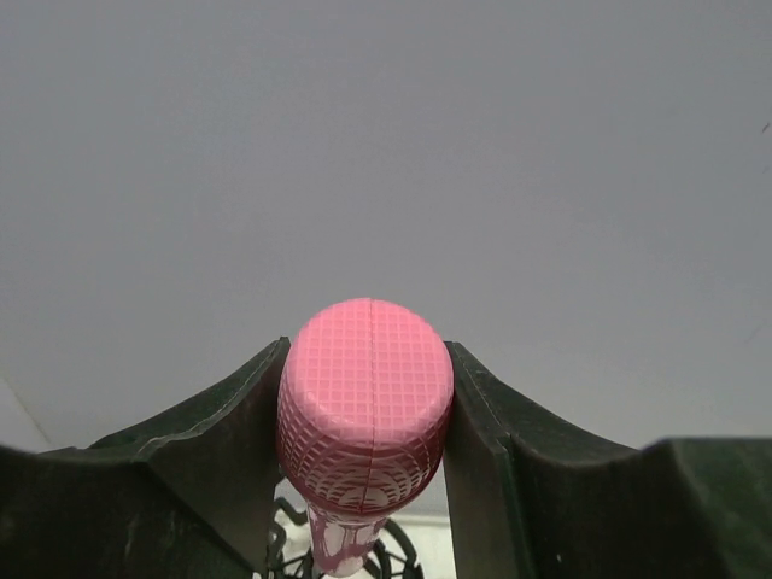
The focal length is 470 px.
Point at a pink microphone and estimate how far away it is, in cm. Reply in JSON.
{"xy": [367, 410], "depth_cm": 10.3}
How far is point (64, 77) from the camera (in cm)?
26.3
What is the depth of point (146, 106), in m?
0.273
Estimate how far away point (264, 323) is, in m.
0.383
